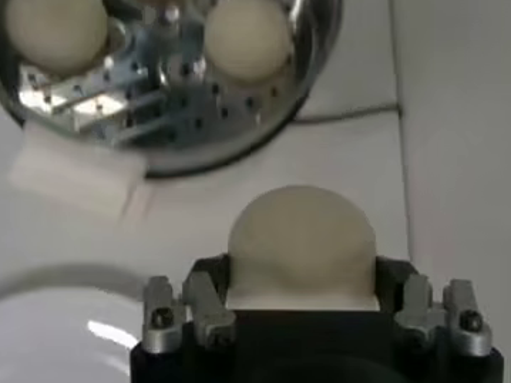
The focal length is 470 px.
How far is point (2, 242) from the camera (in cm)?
46.5
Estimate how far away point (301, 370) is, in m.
0.137
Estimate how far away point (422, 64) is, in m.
0.599
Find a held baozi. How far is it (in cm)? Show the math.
Location: (301, 242)
Edge pixels: (231, 239), (373, 243)
Size in pixels = √((373 - 231)² + (243 - 239)²) = 142 px
Real size ≈ 7.0 cm
Distance from the camera = focal length · real size / size in pixels = 470 · 7.0 / 142 = 23.2 cm
